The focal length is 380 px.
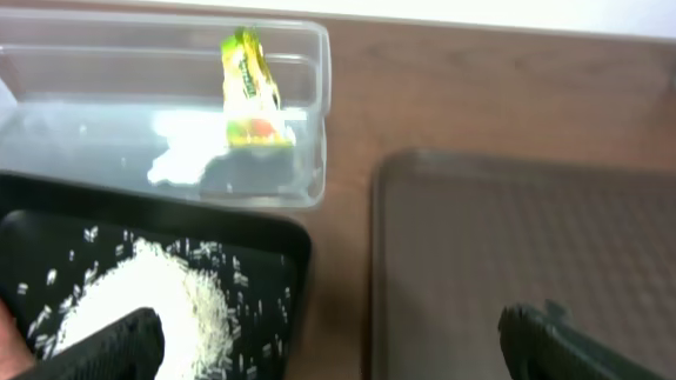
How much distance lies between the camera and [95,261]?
11.34 inches

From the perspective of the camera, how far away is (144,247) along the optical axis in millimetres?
300

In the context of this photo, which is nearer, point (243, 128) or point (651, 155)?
point (243, 128)

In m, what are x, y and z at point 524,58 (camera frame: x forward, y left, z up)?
(0.536, -0.260, 0.184)

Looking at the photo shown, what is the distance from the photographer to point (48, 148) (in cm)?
29.9

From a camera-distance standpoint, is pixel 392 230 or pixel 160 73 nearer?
pixel 392 230

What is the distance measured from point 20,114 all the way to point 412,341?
1.413 ft

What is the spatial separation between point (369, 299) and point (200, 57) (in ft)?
0.89

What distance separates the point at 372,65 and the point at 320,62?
0.634 ft

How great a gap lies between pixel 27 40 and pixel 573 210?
0.53 metres

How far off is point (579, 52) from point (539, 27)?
7.5cm

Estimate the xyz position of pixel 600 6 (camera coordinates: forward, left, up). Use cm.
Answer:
(56.9, -38.8, 27.2)

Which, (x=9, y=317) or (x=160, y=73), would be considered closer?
(x=9, y=317)

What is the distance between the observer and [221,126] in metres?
0.28

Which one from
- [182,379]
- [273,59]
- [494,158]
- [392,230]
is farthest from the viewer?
[494,158]

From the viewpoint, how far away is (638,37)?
1.973ft

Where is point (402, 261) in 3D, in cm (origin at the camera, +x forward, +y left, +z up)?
(31.2, -5.2, -5.8)

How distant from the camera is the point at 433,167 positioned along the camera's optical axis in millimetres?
382

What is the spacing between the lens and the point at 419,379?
10.05 inches

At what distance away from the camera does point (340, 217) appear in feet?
1.11

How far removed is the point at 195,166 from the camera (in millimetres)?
311

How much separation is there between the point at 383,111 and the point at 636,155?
0.28m

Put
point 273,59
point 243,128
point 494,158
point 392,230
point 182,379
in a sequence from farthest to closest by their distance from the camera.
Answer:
point 494,158
point 273,59
point 392,230
point 243,128
point 182,379
